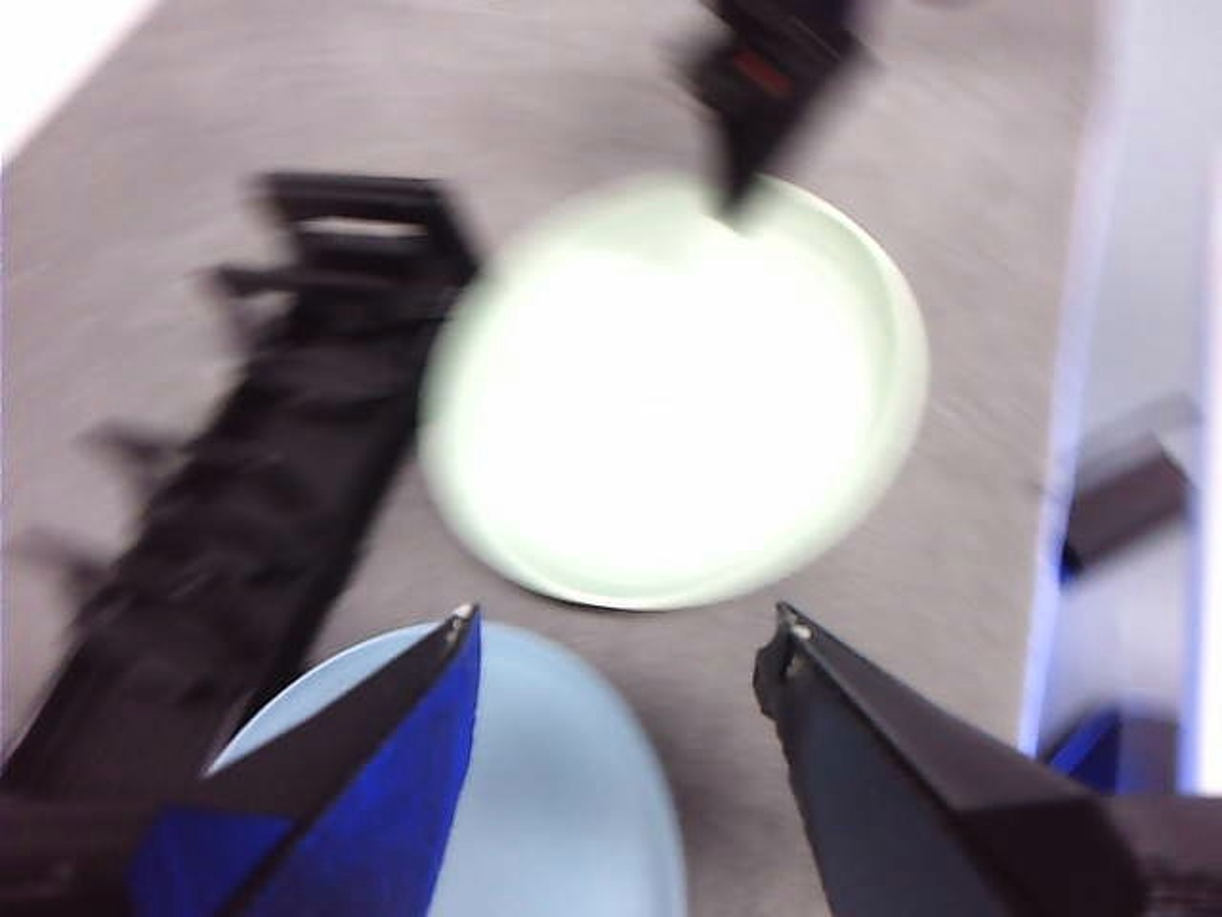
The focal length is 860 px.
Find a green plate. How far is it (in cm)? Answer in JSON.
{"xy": [667, 394], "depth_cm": 41.5}
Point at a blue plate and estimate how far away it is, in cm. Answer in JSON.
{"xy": [573, 801], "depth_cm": 33.8}
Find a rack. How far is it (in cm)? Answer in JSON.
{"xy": [230, 480], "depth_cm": 42.9}
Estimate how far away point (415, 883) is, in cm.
10.2
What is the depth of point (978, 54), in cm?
49.1
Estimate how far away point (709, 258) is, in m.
0.45
